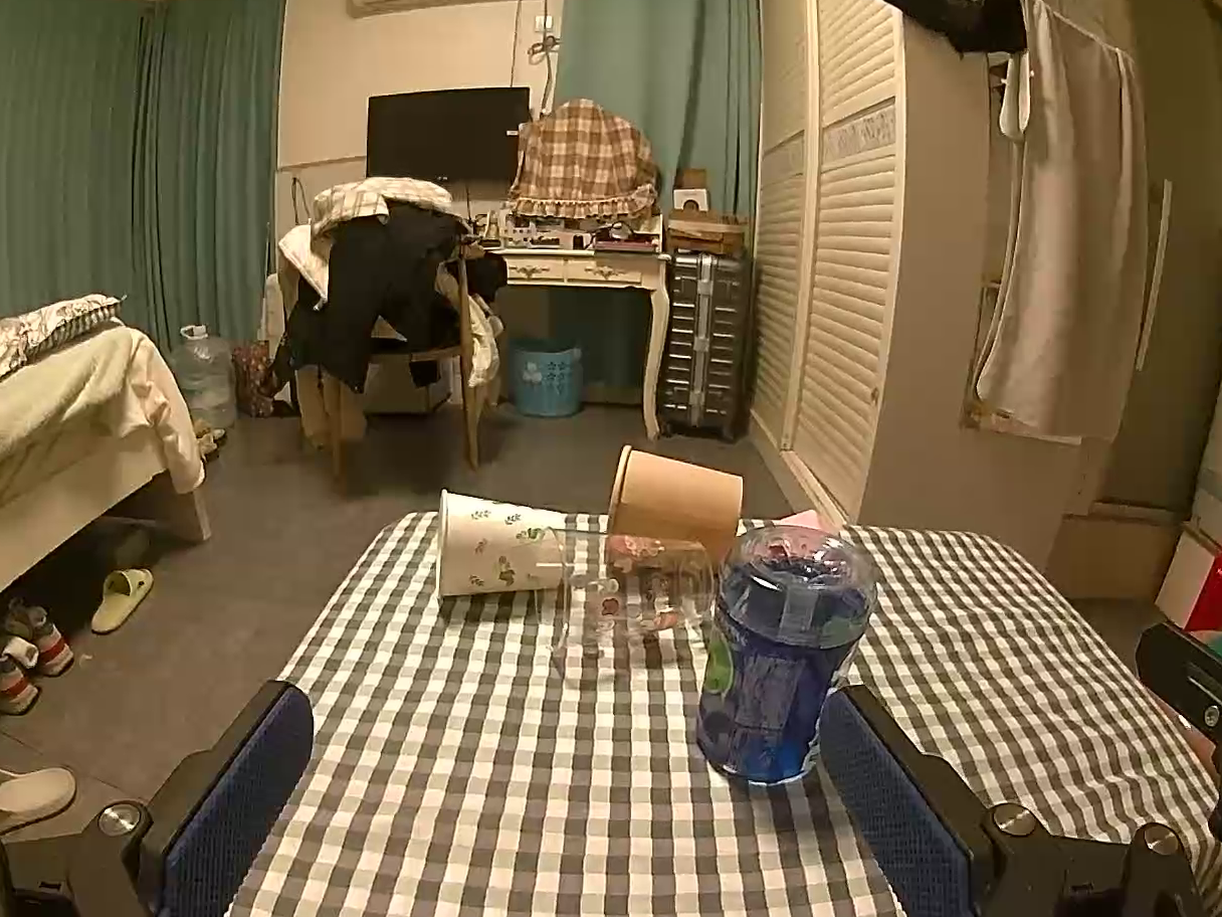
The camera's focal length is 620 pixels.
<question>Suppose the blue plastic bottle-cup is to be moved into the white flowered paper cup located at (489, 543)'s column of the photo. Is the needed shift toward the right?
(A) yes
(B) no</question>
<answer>B</answer>
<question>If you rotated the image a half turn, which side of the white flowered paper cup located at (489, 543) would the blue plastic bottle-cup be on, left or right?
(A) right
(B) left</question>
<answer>B</answer>
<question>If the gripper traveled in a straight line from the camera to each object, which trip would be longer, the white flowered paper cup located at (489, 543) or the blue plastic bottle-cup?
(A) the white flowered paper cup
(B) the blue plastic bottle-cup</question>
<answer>A</answer>
